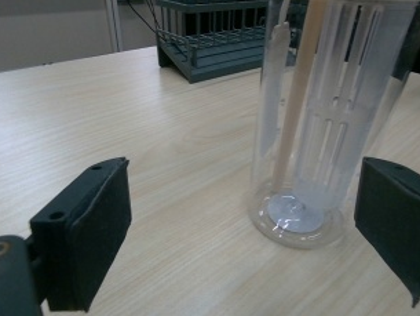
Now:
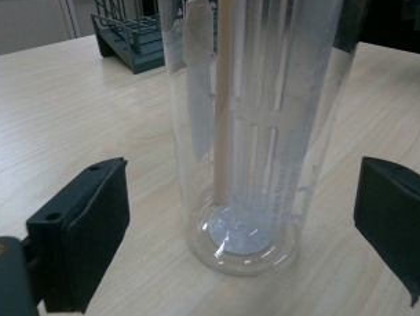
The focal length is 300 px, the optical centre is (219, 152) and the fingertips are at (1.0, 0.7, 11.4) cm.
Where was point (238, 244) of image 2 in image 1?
[294, 225]
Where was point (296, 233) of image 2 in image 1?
[343, 221]
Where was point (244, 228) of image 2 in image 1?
[298, 212]
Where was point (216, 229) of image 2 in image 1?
[275, 212]
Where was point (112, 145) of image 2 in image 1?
[175, 142]
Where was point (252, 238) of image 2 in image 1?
[306, 220]
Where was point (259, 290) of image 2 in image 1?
[313, 260]
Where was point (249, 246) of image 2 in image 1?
[303, 226]
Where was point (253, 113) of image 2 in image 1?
[329, 111]
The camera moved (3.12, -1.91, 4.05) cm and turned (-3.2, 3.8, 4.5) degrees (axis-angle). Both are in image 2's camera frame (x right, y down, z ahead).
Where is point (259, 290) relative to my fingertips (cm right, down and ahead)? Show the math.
Same point in image 1: (313, 260)
Lens distortion: small
Corrected for the turn = (313, 260) rotated by (3.2, -3.8, -4.5) degrees = (297, 233)
Parallax in y = 233 - 290 = -57 px
Pixels from centre = 233 - 152 = 81 px
Depth = (focal length * move down - pixels from centre * move ahead) / parallax = (300 * (-1.91) - 81 * 4.05) / (-57) = (-573 - 328.05) / (-57) = -901.05 / (-57) = 15.8 cm
Right of the camera = (x - centre x) * depth / focal length = (259 - 219) * 15.8 / 300 = 2.1 cm
Down from the camera = (y - centre y) * depth / focal length = (290 - 152) * 15.8 / 300 = 7.3 cm
From the fingertips = (right, down, depth) - fingertips = (2.1, 7.3, 15.8) - (1.0, 0.7, 11.4) = (1.1, 6.6, 4.4) cm
Would closing now pinch that exact spot? no
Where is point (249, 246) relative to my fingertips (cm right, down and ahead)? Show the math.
Same point in image 1: (303, 226)
Lens distortion: small
Corrected for the turn = (303, 226) rotated by (3.2, -3.8, -4.5) degrees = (286, 202)
Parallax in y = 202 - 246 = -44 px
Pixels from centre = 202 - 152 = 50 px
Depth = (focal length * move down - pixels from centre * move ahead) / parallax = (300 * (-1.91) - 50 * 4.05) / (-44) = (-573 - 202.5) / (-44) = -775.5 / (-44) = 17.6 cm
Right of the camera = (x - centre x) * depth / focal length = (249 - 219) * 17.6 / 300 = 1.8 cm
Down from the camera = (y - centre y) * depth / focal length = (246 - 152) * 17.6 / 300 = 5.5 cm
From the fingertips = (right, down, depth) - fingertips = (1.8, 5.5, 17.6) - (1.0, 0.7, 11.4) = (0.8, 4.8, 6.2) cm
Would closing now pinch that exact spot? no
